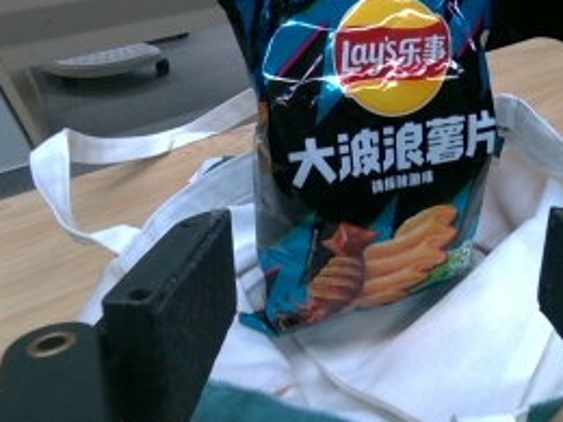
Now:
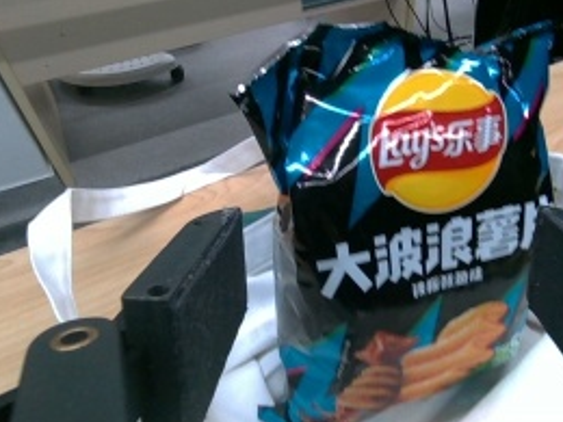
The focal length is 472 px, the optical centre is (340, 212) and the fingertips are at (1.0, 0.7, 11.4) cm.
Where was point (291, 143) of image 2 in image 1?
[267, 50]
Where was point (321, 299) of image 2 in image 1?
[293, 188]
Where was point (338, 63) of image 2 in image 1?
out of view
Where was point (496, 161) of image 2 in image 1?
[442, 74]
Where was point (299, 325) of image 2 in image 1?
[275, 223]
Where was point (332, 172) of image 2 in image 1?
[302, 77]
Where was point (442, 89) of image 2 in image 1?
[395, 11]
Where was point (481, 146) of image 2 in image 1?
[429, 60]
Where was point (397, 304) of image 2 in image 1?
[358, 197]
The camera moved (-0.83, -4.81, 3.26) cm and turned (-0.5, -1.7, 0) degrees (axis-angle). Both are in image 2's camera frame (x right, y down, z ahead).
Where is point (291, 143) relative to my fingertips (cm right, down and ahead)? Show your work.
In image 1: (267, 50)
Lens distortion: small
With the camera's turn undone = (267, 50) rotated by (0.5, 1.7, 0) degrees = (281, 46)
Parallax in y = 46 - 143 = -97 px
Pixels from centre = 46 - 212 = -166 px
Depth = (focal length * move down - pixels from centre * move ahead) / parallax = (472 * (-4.81) - (-166) * 3.26) / (-97) = (-2270.32 - (-541.16)) / (-97) = -1729.16 / (-97) = 17.8 cm
Right of the camera = (x - centre x) * depth / focal length = (291 - 340) * 17.8 / 472 = -1.8 cm
Down from the camera = (y - centre y) * depth / focal length = (143 - 212) * 17.8 / 472 = -2.6 cm
Offset = (right, down, depth) - fingertips = (-1.8, -2.6, 17.8) - (1.0, 0.7, 11.4) = (-2.8, -3.3, 6.4) cm
Between the fingers? no
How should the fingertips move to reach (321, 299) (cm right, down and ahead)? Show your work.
In image 1: (293, 188)
Lens distortion: small
With the camera's turn undone = (293, 188) rotated by (0.5, 1.7, 0) degrees = (307, 184)
Parallax in y = 184 - 299 = -115 px
Pixels from centre = 184 - 212 = -28 px
Depth = (focal length * move down - pixels from centre * move ahead) / parallax = (472 * (-4.81) - (-28) * 3.26) / (-115) = (-2270.32 - (-91.28)) / (-115) = -2179.04 / (-115) = 18.9 cm
Right of the camera = (x - centre x) * depth / focal length = (321 - 340) * 18.9 / 472 = -0.8 cm
Down from the camera = (y - centre y) * depth / focal length = (299 - 212) * 18.9 / 472 = 3.5 cm
Offset = (right, down, depth) - fingertips = (-0.8, 3.5, 18.9) - (1.0, 0.7, 11.4) = (-1.8, 2.8, 7.5) cm
Between the fingers? no
